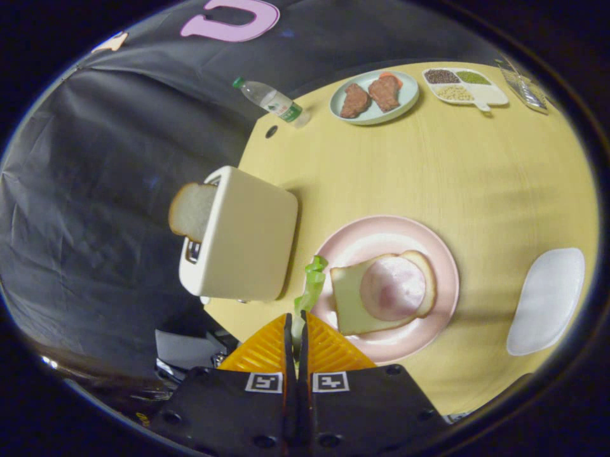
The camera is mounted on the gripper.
The bread slice at pixel (349, 298) or the point at (312, 221), which one's closer? Tell me briefly. -> The bread slice at pixel (349, 298) is nearer the lens.
Camera distance of the point at (264, 170)? A rough figure will do. Tell me briefly. -> 520 mm or so.
How far does the camera sit from the round yellow table at pixel (460, 165)? A rough figure will do. Tell me briefly. -> 215 mm.
What's the z-distance of the white toaster at pixel (244, 238) from the camera? A rough figure will do. Tell me briefly. -> It's roughly 296 mm from the lens.
From where this photo was taken, how far away is the light green plate at pixel (374, 95)? A rough figure will do. Tell me briefly. -> I'd estimate 320 mm.
Under 500 mm from the camera, the pink plate at pixel (434, 251)? Answer yes or no. -> yes
What's the depth to the point at (222, 185)? A rough figure will do. Tell me briefly. -> Depth: 272 mm.
Determine whether the point at (257, 221) or the point at (243, 134) is closer to the camera. Tell me briefly. -> The point at (257, 221) is nearer.
